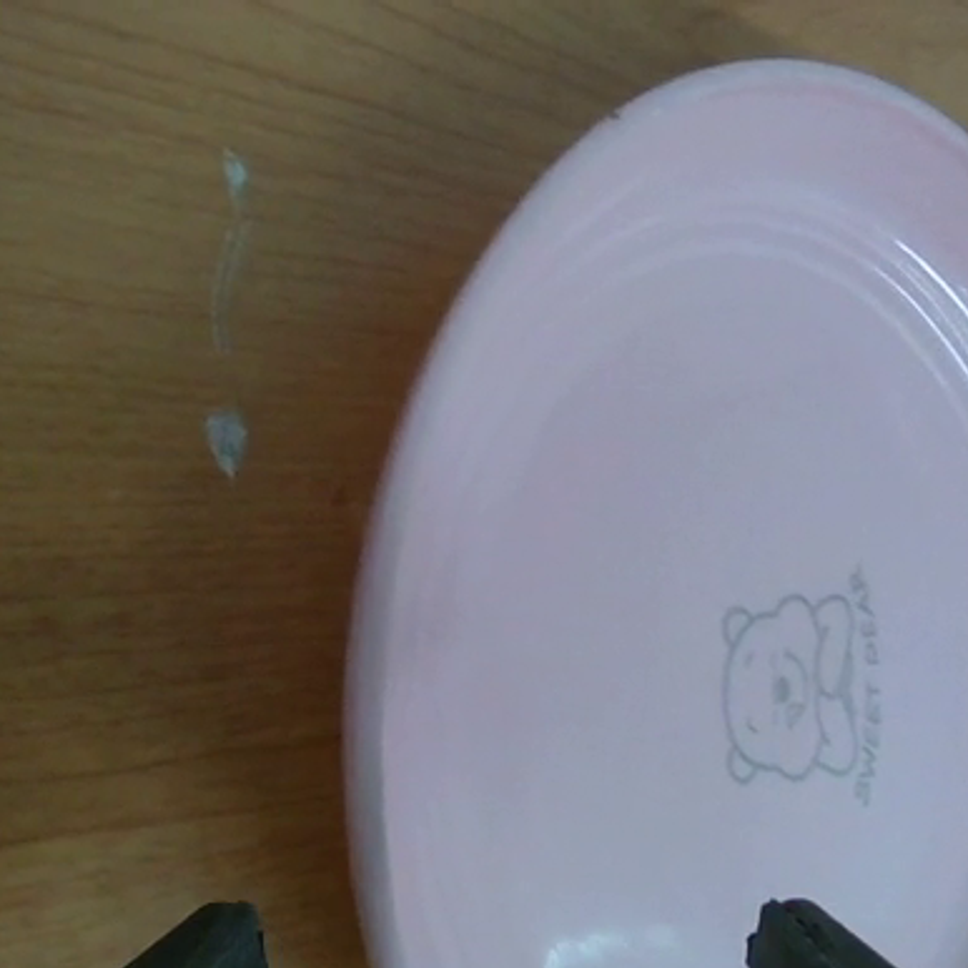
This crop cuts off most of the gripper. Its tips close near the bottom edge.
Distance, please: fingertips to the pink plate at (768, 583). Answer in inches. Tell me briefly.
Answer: Around 3.9 in, I'd say.
